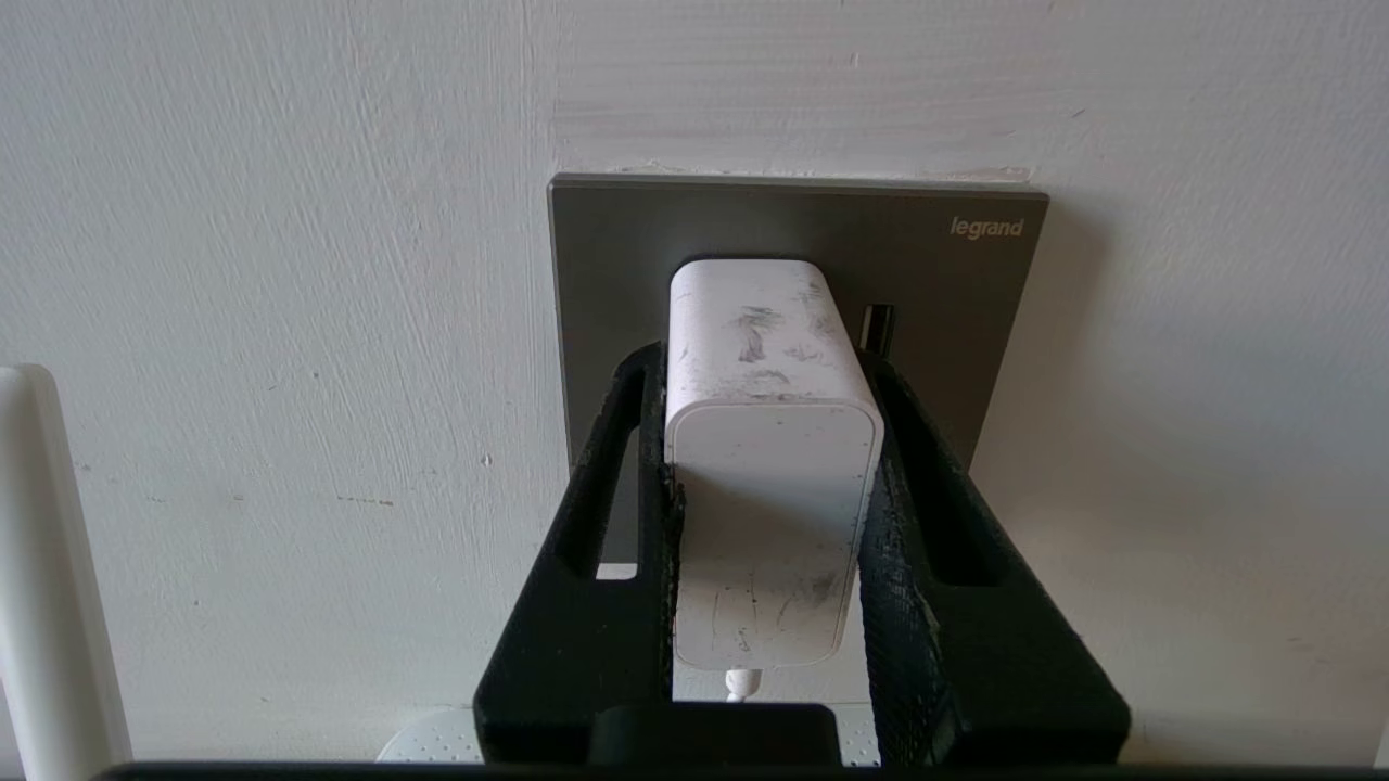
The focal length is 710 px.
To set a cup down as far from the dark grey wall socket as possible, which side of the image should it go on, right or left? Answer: left
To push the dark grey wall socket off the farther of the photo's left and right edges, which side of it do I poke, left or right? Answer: right
